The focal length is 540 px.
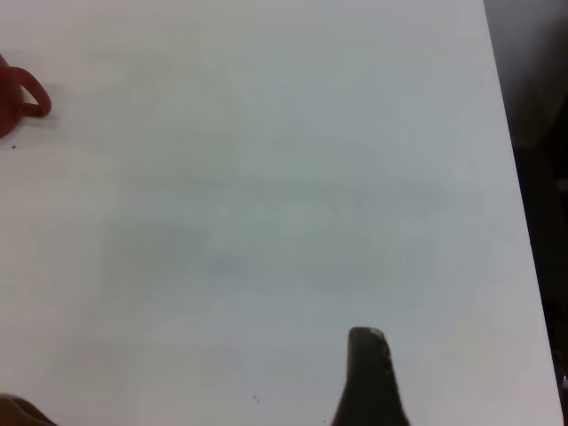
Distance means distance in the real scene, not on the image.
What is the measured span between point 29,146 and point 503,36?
872mm

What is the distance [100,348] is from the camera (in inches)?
18.10

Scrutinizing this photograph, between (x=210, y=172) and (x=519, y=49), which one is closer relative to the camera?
(x=210, y=172)

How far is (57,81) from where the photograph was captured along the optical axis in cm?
60.0

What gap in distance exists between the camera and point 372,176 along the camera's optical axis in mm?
553

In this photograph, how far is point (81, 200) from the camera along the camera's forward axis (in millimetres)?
529

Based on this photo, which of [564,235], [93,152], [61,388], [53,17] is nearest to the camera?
[61,388]

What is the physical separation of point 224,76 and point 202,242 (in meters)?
0.21

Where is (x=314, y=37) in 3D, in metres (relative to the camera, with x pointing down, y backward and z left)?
(-0.214, -0.645, -0.042)

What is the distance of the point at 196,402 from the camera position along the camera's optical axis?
44.1 cm

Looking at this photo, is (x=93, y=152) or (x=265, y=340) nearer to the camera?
(x=265, y=340)

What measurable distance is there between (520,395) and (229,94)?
409 mm

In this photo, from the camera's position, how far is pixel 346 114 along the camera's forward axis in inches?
23.24

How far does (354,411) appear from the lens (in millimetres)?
91

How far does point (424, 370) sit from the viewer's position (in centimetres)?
45.9

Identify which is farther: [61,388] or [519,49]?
[519,49]

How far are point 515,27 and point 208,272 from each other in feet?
2.70

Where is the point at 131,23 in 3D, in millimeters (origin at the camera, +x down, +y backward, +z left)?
(-231, -647, 175)

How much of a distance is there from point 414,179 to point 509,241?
0.11 meters

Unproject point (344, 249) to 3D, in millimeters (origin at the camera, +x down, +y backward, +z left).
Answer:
(31, -512, -62)

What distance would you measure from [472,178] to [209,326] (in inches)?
11.93

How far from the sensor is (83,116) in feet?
1.90

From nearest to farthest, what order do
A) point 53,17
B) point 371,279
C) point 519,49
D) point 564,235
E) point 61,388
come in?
point 61,388
point 371,279
point 53,17
point 564,235
point 519,49
